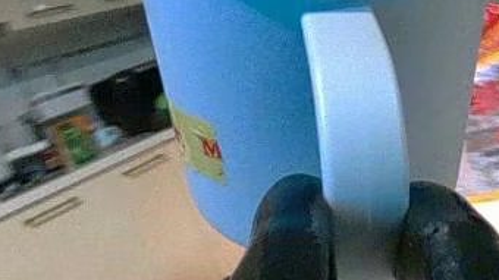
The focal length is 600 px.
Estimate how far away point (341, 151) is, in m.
0.085
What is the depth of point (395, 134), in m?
0.086
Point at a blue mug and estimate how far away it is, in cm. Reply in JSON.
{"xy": [311, 16], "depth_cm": 10.1}
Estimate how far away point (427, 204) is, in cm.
8.5
